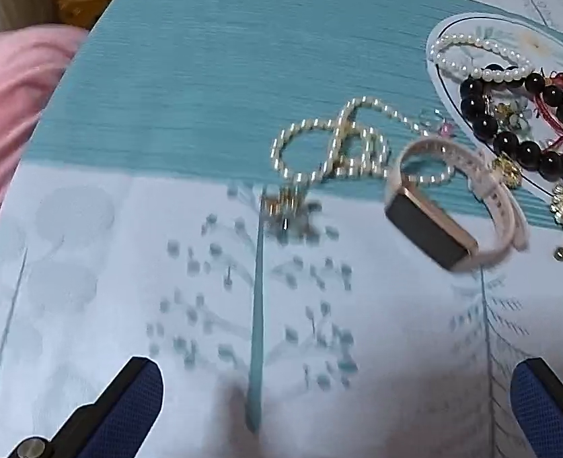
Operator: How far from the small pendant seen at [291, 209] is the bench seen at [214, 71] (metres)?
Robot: Straight-line distance, the bench seen at [214, 71] to the small pendant seen at [291, 209]: 0.102 metres.
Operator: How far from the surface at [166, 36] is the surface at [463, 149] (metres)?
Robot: Straight-line distance, the surface at [463, 149] to the surface at [166, 36]: 0.191 metres.
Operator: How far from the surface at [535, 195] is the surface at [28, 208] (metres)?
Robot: Straight-line distance, the surface at [28, 208] to the surface at [535, 195]: 0.267 metres.
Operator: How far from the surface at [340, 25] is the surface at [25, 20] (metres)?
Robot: Straight-line distance, the surface at [25, 20] to the surface at [340, 25]: 1.137 metres.
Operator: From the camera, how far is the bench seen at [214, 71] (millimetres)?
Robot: The bench seen at [214, 71] sits 224 millimetres from the camera.
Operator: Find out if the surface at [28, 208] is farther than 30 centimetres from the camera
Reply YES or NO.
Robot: NO
